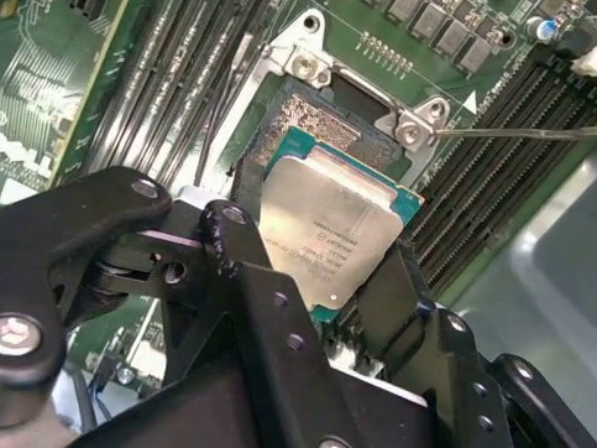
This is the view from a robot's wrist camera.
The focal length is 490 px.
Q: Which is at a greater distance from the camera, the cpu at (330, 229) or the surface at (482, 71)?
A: The surface at (482, 71)
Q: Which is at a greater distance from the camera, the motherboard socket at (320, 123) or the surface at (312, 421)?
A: The motherboard socket at (320, 123)
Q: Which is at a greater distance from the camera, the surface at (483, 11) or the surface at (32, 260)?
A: The surface at (483, 11)
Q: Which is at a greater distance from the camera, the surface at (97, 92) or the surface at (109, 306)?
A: The surface at (97, 92)
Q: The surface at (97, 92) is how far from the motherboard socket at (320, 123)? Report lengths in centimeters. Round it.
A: 8 centimeters
